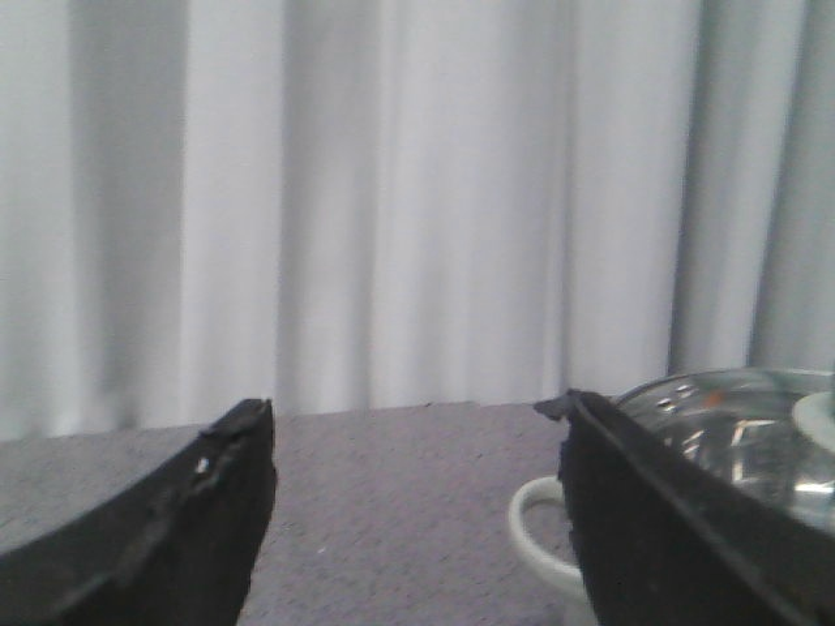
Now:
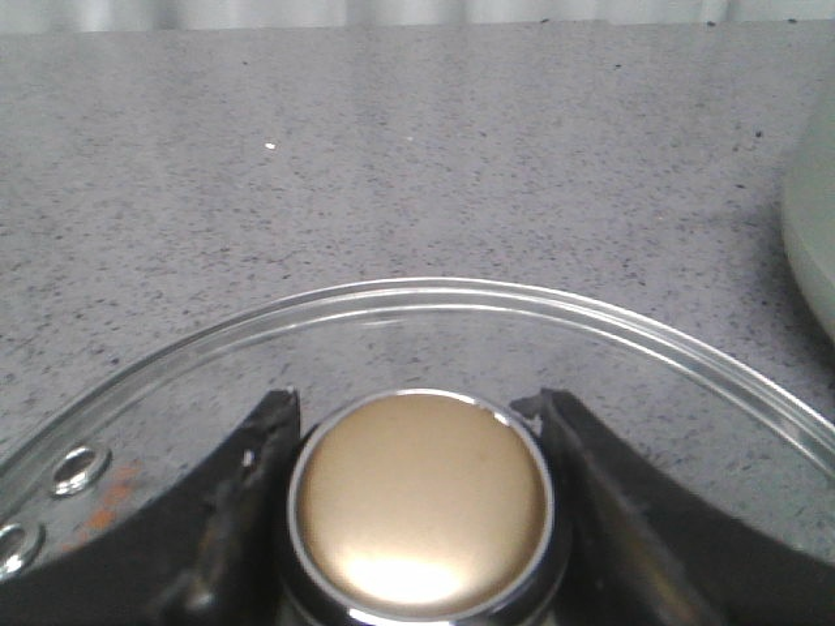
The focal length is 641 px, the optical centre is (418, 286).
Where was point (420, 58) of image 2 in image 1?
[332, 452]
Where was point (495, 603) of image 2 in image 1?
out of view
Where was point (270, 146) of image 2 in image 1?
hidden
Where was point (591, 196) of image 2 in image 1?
[454, 606]
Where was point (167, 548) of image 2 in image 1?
on the gripper
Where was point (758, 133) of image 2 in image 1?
hidden
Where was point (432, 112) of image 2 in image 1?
[339, 517]
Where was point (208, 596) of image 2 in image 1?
on the gripper
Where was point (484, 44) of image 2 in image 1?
[382, 433]
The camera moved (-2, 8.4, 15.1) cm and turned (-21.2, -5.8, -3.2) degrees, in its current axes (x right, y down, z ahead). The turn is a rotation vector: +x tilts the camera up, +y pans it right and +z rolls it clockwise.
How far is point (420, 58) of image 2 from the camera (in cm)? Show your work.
Same point in image 1: (332, 452)
Lens distortion: small
Corrected for the turn = (332, 452) rotated by (21.2, 5.8, 3.2) degrees = (397, 207)
Shift in y = 207 - 58 = 149 px
Pixels from centre = 207 - 286 = -79 px
Depth = (focal length * move down - pixels from centre * move ahead) / shift = (641 * 8.4 - (-79) * 15.1) / 149 = (5384.4 - (-1192.9)) / 149 = 6577.3 / 149 = 44.1 cm
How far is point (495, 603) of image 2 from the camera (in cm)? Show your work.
Same point in image 1: out of view, so can't triangulate
Depth by eye: about 7.8 cm
